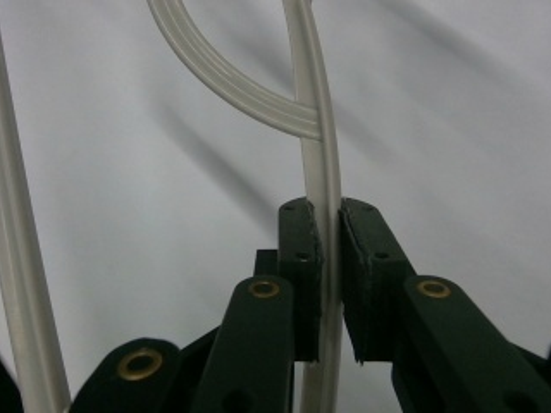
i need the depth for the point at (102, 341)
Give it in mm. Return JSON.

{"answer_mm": 149}

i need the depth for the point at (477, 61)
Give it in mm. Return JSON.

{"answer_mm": 167}

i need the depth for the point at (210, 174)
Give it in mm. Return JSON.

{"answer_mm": 165}

